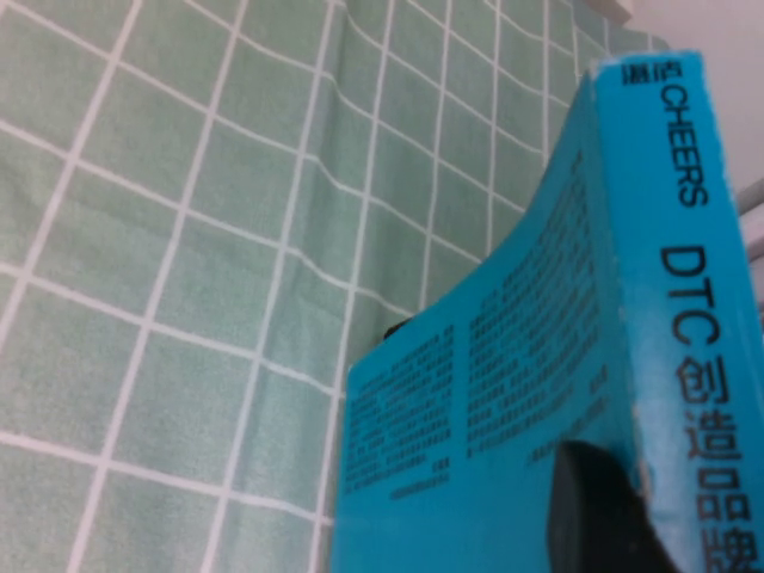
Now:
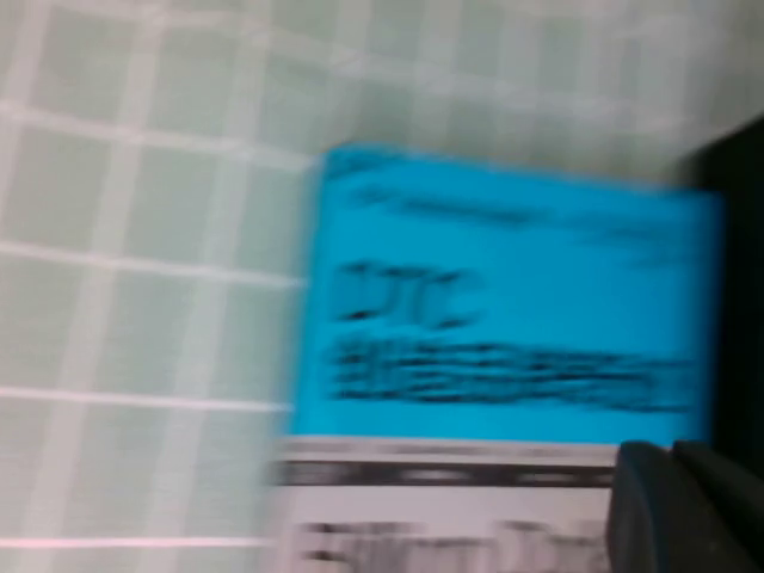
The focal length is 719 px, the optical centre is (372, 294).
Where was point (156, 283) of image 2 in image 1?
out of view
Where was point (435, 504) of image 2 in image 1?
out of view
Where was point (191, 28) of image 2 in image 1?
out of view
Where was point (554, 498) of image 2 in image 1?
out of view
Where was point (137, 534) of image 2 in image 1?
out of view
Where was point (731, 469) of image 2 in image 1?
on the gripper
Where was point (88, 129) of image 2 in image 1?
out of view
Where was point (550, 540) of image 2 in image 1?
out of view
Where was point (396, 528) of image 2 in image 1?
out of view
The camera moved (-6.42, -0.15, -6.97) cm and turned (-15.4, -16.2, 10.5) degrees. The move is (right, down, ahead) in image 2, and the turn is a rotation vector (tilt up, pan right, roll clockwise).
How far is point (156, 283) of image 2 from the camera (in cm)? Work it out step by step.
Match in image 1: out of view, so can't triangulate
Estimated depth ~ 28.1 cm
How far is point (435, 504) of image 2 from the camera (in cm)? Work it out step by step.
Match in image 1: out of view, so can't triangulate
Estimated depth ~ 27.9 cm
